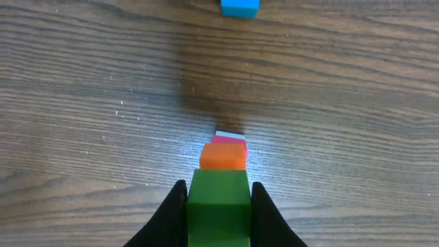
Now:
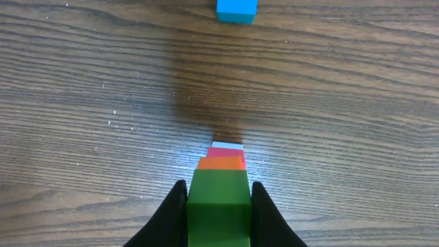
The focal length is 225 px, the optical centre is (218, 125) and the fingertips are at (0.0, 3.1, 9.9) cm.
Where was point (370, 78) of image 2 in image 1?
[368, 71]
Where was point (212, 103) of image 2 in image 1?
[215, 95]
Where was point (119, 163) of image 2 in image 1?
[125, 152]
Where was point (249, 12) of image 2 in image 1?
[252, 7]
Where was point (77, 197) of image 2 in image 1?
[85, 184]
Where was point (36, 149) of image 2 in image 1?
[47, 137]
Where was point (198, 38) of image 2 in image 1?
[203, 32]
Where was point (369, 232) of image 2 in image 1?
[364, 220]
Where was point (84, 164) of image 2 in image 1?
[93, 152]
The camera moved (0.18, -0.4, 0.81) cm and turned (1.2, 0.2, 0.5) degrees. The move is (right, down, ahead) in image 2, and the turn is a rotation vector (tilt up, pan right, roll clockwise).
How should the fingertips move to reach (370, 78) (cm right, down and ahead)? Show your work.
Match in image 1: (368, 71)
Lens distortion: small
Corrected for the turn = (368, 71) rotated by (-1.2, -0.2, -0.5) degrees = (366, 75)
Parallax in x = 366 - 370 = -4 px, too small to triangulate
Depth by eye ≈ 17.4 cm
Right of the camera ≈ 11.9 cm
Down from the camera ≈ -3.7 cm
From the fingertips = (right, down, depth) - fingertips = (11.9, -3.7, 17.4) - (0.0, 3.1, 9.9) = (11.9, -6.8, 7.5) cm
Is that point where the fingertips would close? no
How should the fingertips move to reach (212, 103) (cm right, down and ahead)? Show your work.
Match in image 1: (215, 95)
Lens distortion: small
Corrected for the turn = (215, 95) rotated by (-1.2, -0.2, -0.5) degrees = (214, 100)
Parallax in y = 100 - 103 = -3 px, too small to triangulate
Depth by eye ≈ 18.4 cm
Right of the camera = (x - centre x) * depth / focal length = (212 - 218) * 18.4 / 225 = -0.5 cm
Down from the camera = (y - centre y) * depth / focal length = (103 - 125) * 18.4 / 225 = -1.8 cm
From the fingertips = (right, down, depth) - fingertips = (-0.5, -1.8, 18.4) - (0.0, 3.1, 9.9) = (-0.5, -4.9, 8.5) cm
Is that point where the fingertips would close? no
